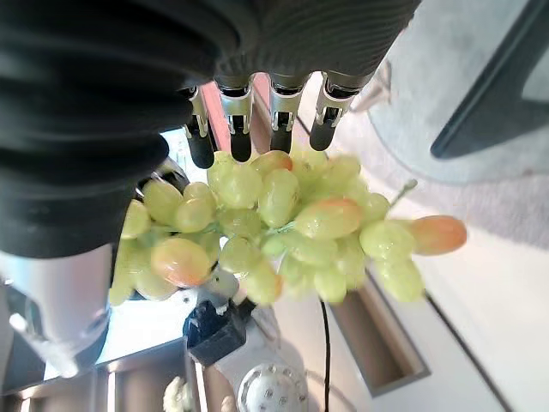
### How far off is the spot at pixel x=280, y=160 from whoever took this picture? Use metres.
0.15

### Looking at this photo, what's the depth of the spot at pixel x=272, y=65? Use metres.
0.08

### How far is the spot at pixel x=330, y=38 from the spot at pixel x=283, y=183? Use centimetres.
7

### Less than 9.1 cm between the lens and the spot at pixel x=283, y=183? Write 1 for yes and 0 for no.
0

